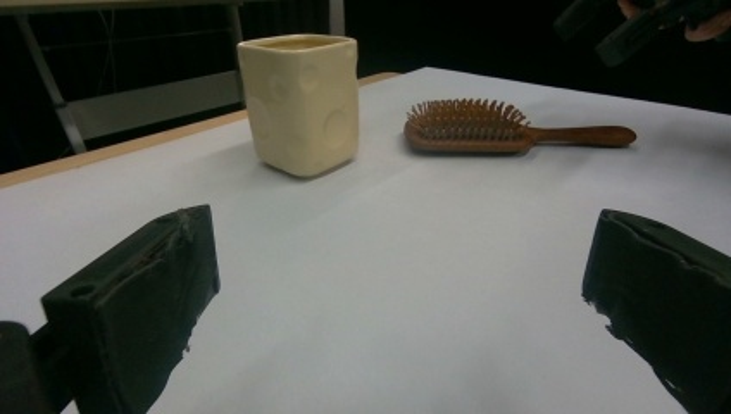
Prompt: Guess how far the cup at [299, 102] is from the lens. A rough figure will do. Tell me briefly.
Response: Approximately 29 centimetres.

Prompt: Give an estimate of the distance between the cup at [299, 102] and pixel [199, 154]. A rough figure will do. Answer in a sentence.
Response: I'd say 16 centimetres.

Prompt: What distance separates pixel [312, 83] from the camera? A rough figure will do. Tell me briefly.
Response: About 29 centimetres from the camera.

Prompt: In this image, which is closer: pixel [642, 340] or pixel [299, 209]? Tell me briefly.
Response: Pixel [642, 340], it seems.

Prompt: Check the photo: how much farther is pixel [476, 47] than pixel [481, 318]? A rough figure will do. Tell me briefly.
Response: Roughly 94 centimetres.

Prompt: From the camera, how far is pixel [199, 154]? A rough figure will do. Answer in a sentence.
Response: Its depth is about 39 centimetres.

Prompt: Can you tell how far pixel [557, 150] is from the camera? A rough figure will do. Answer in a sentence.
Response: The depth is 39 centimetres.

